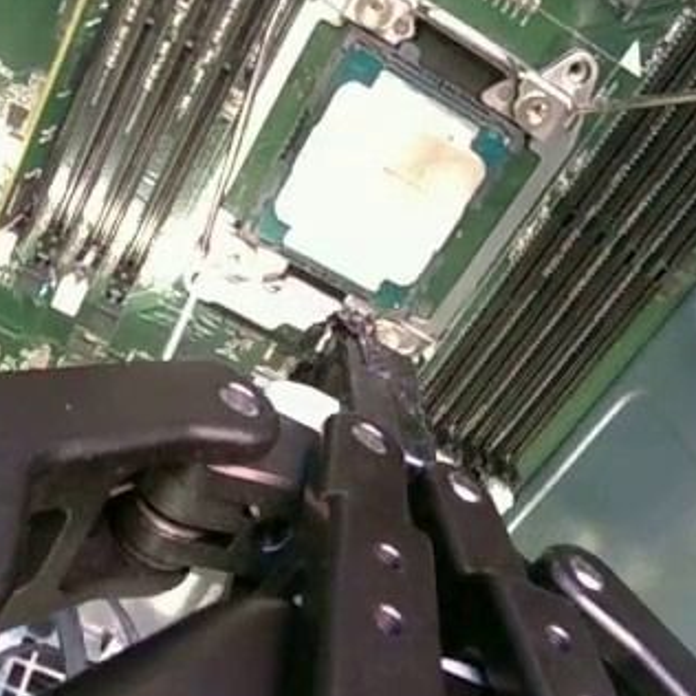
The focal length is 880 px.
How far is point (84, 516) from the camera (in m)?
0.100
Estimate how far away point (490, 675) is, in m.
0.095
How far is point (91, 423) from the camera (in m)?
0.095
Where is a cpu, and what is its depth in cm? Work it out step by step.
Pixel: (397, 175)
Edges: (328, 268), (433, 99)
Apparent size = √((433 - 328)² + (268 - 99)²) = 199 px
True size ≈ 4.9 cm
Distance from the camera = focal length · true size / apparent size = 880 · 4.9 / 199 = 21.7 cm
